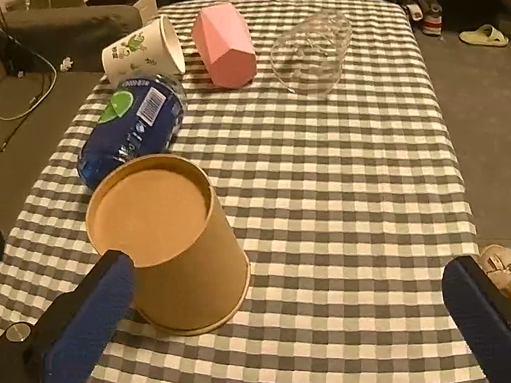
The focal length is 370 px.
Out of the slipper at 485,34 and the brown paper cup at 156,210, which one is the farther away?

slipper

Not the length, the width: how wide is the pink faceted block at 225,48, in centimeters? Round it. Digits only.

6

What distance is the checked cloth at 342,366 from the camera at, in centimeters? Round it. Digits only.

20

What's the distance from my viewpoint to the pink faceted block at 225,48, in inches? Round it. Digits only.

14

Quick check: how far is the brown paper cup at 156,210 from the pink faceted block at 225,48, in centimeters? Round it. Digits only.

21

